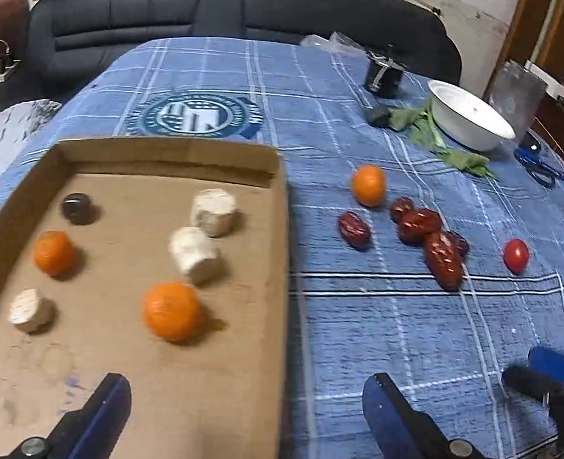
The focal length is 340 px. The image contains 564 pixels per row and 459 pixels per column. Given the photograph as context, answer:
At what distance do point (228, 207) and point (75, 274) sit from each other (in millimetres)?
115

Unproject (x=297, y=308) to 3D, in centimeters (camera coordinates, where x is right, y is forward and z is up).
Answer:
(1.0, 21.0, -5.0)

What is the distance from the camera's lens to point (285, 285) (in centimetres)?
17.5

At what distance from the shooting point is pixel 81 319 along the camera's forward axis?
0.566ft

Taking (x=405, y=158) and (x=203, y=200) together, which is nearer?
(x=203, y=200)

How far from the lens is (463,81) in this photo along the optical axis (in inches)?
51.33

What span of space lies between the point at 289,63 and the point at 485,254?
1.372 ft

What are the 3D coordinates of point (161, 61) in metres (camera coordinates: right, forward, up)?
(-0.177, 0.462, 0.272)

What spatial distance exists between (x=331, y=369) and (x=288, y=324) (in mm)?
38

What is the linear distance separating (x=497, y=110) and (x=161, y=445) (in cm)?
65.2

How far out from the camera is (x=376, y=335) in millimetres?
206

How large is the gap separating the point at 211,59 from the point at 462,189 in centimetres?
41.1

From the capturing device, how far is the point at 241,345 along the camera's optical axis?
0.184 metres

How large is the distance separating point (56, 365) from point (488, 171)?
0.502m

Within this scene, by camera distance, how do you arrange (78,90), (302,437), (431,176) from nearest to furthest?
1. (302,437)
2. (431,176)
3. (78,90)

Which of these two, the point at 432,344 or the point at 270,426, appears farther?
the point at 432,344

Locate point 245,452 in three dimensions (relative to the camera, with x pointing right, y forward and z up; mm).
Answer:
(-16, 142, -111)

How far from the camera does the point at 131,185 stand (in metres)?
0.261

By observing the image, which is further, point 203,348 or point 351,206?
point 351,206

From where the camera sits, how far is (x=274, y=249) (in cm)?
21.9

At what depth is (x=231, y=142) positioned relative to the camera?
0.256m

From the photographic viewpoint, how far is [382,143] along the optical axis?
0.373 meters

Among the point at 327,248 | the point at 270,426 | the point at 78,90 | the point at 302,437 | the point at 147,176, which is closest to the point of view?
the point at 270,426
